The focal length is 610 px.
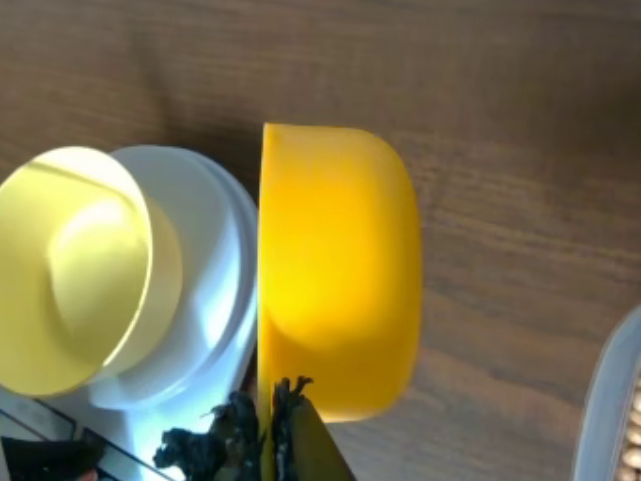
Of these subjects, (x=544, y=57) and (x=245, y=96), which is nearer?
(x=544, y=57)

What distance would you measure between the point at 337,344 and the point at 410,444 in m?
0.19

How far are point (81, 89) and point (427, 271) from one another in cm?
27.0

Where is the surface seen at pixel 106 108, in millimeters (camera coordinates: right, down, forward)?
(-144, -89, 394)

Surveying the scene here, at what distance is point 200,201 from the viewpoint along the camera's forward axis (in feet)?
0.99

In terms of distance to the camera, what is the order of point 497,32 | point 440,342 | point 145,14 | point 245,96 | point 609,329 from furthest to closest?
1. point 145,14
2. point 245,96
3. point 497,32
4. point 440,342
5. point 609,329

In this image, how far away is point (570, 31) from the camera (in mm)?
307

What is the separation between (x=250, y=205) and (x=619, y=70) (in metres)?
0.18

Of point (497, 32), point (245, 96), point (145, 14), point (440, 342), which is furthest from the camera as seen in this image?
point (145, 14)

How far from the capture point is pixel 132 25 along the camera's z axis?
15.96 inches

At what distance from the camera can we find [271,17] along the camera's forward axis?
1.207 ft

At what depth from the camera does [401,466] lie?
28.3 centimetres

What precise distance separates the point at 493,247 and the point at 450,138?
0.06 meters

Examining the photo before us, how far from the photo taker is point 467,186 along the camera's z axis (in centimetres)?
30.5

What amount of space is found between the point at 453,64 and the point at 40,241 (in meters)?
0.24

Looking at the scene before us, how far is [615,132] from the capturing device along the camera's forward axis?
28.9 cm

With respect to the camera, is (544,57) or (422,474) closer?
(422,474)

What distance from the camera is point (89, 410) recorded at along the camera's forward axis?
1.038 ft

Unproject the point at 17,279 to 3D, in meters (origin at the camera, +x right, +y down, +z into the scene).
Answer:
(-0.162, 0.021, 0.309)

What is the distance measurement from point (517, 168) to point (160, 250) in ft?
0.56

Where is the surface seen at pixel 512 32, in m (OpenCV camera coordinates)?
(0.095, -0.104, 0.316)

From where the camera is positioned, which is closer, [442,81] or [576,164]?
[576,164]

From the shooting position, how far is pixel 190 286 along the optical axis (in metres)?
0.29
